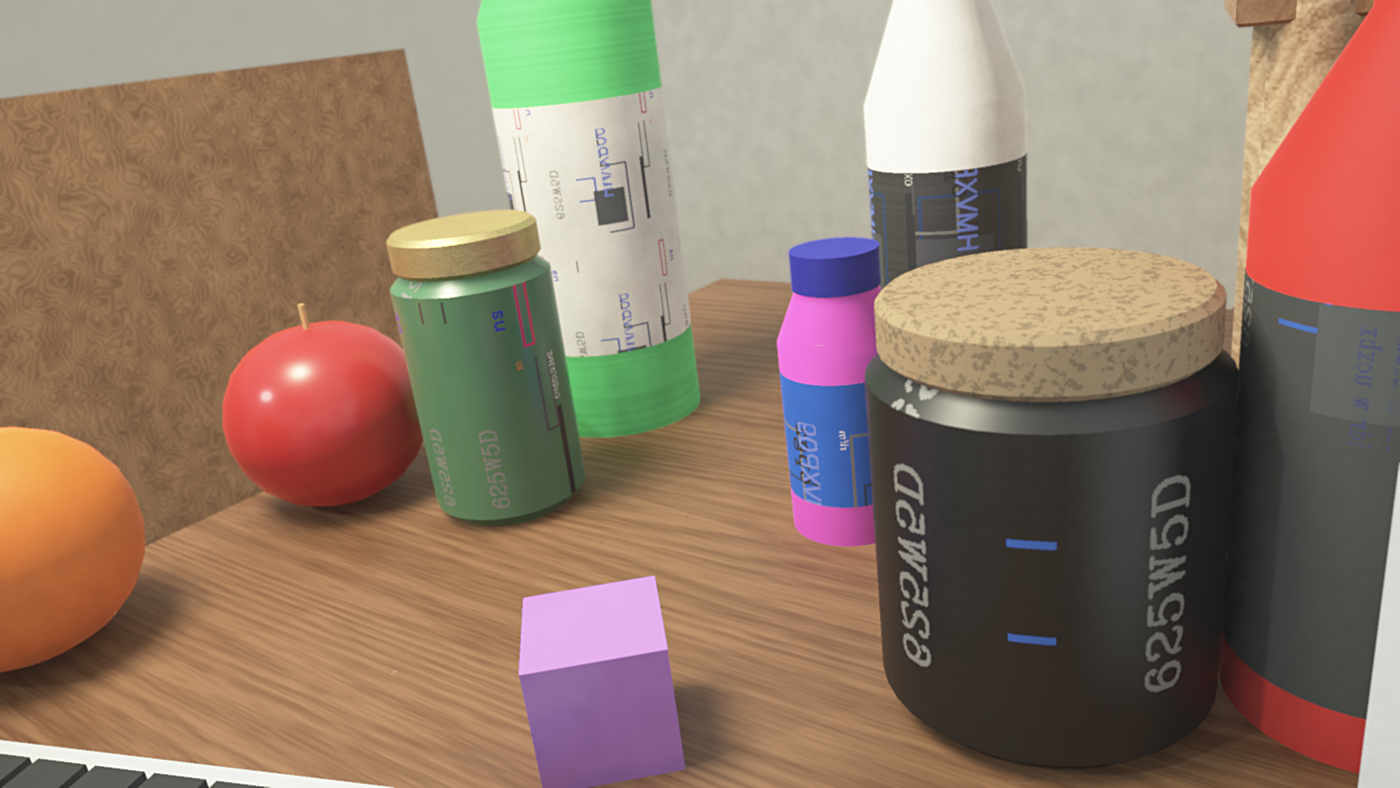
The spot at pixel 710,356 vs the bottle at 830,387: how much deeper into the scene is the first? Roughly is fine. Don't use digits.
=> twenty-four centimetres
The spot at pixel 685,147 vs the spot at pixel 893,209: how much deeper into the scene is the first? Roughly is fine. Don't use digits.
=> three hundred thirty centimetres
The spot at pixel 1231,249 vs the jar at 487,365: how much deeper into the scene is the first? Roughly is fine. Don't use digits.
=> two hundred twenty-seven centimetres
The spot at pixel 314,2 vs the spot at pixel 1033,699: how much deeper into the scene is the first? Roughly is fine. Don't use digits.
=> two hundred seventy-seven centimetres
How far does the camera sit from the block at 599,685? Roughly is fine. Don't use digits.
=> twenty-five centimetres
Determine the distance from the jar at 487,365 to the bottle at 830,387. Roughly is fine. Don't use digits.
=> thirteen centimetres
